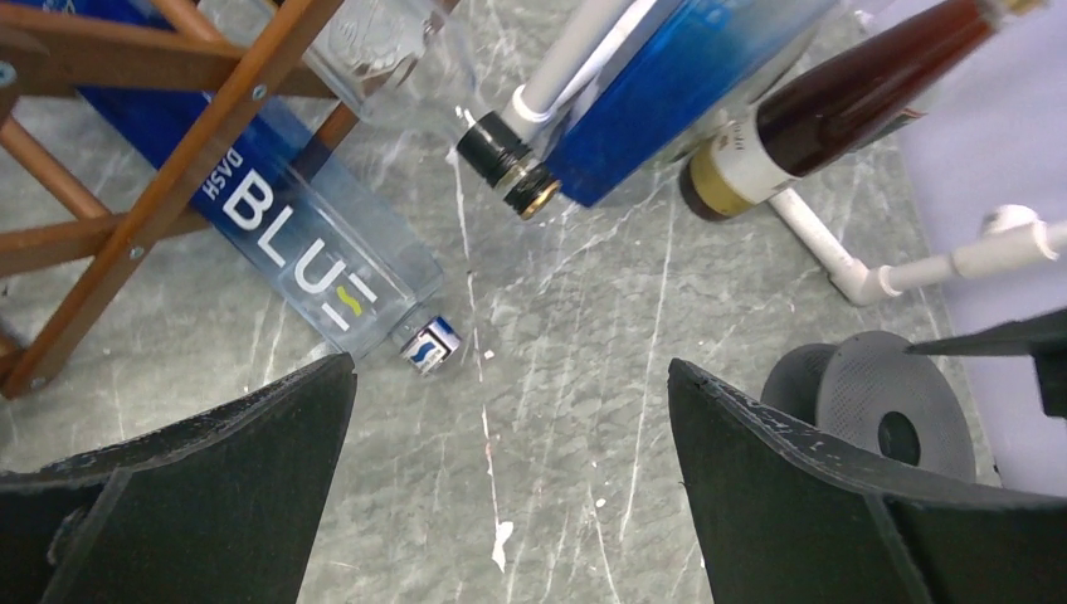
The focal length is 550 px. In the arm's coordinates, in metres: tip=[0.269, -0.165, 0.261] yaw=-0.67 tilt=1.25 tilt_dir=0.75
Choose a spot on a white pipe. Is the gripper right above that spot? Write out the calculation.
White pipe: at (527, 113)
Going straight down, the gripper lands at: (370, 438)
Offset right in the image: about 0.084 m
Offset up in the image: about 0.245 m
Image right, in the arm's axes = (cos(yaw), sin(yaw)) = (cos(-0.67), sin(-0.67)) = (0.784, -0.621)
Image up, in the arm's axes = (-sin(yaw), cos(yaw)) = (0.621, 0.784)
Move = offset right * image right + offset up * image up = 0.084 * (0.784, -0.621) + 0.245 * (0.621, 0.784) = (0.218, 0.140) m
New position = tip + move = (0.269, -0.165) + (0.218, 0.140) = (0.487, -0.025) m
Length of the move = sqrt(0.218^2 + 0.140^2) = 0.259 m
Lined up (within 0.02 m)? 0.259 >= 0.02, so no
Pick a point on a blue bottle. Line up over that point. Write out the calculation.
Blue bottle: at (320, 233)
Going straight down, the gripper lands at: (370, 438)
Offset right in the image: about -0.052 m
Offset up in the image: about 0.094 m
Image right, in the arm's axes = (cos(yaw), sin(yaw)) = (cos(-0.67), sin(-0.67)) = (0.784, -0.621)
Image up, in the arm's axes = (-sin(yaw), cos(yaw)) = (0.621, 0.784)
Move = offset right * image right + offset up * image up = -0.052 * (0.784, -0.621) + 0.094 * (0.621, 0.784) = (0.018, 0.106) m
New position = tip + move = (0.269, -0.165) + (0.018, 0.106) = (0.287, -0.059) m
Length of the move = sqrt(0.018^2 + 0.106^2) = 0.108 m
Lined up to begin with (within 0.02 m)? 0.108 >= 0.02, so no
